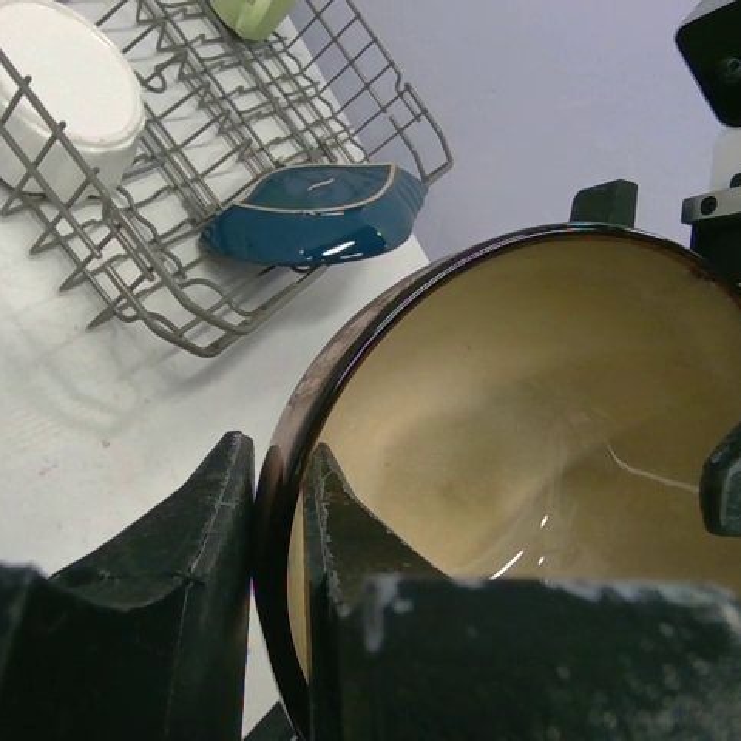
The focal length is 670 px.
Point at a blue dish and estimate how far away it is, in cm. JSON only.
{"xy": [323, 215], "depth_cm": 48.6}
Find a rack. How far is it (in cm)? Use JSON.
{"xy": [295, 99], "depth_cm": 69.8}
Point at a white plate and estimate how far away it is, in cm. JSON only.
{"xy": [54, 45], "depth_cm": 42.4}
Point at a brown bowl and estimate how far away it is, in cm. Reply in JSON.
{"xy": [522, 397], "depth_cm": 16.9}
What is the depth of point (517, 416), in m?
0.171
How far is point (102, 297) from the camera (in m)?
0.442
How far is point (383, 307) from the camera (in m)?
0.119
